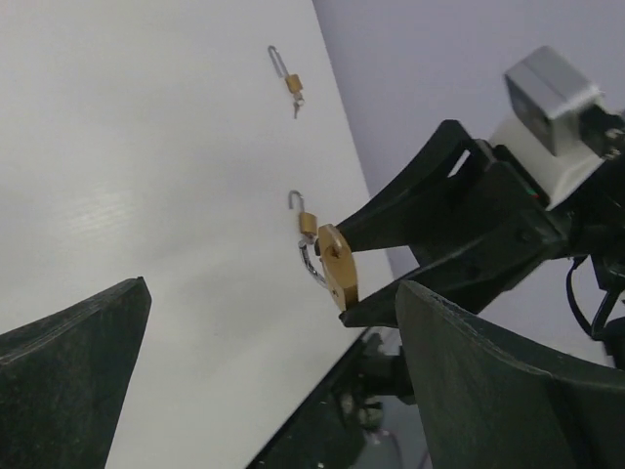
How far does the camera sit from pixel (303,100)?
Answer: Approximately 71.6 centimeters
If I'm looking through this camera, how far away is pixel (80,292)?
Answer: Approximately 33.2 centimeters
Work out how far pixel (54,349) is from the camera's viewpoint.
Answer: Approximately 8.6 centimeters
Which is closest to the camera between pixel (228,373) and pixel (106,354)?
Answer: Pixel (106,354)
